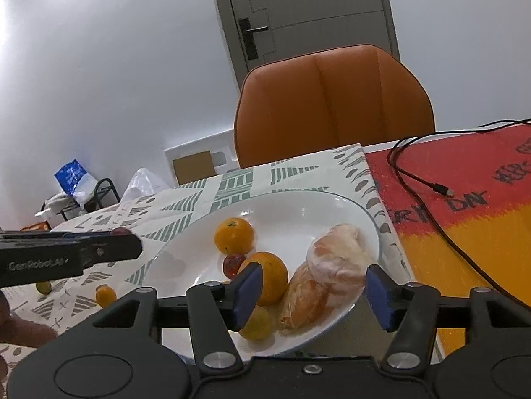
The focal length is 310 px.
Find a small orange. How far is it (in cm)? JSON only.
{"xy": [234, 235], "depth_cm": 28.9}
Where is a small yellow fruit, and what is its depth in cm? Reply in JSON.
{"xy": [260, 326], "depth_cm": 19.8}
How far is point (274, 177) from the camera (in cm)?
46.3
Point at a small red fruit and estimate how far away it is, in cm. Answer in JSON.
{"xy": [227, 265], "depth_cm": 26.6}
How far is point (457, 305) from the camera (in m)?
0.084
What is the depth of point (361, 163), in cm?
39.9
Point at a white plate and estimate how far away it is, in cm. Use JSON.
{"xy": [288, 219], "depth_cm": 31.2}
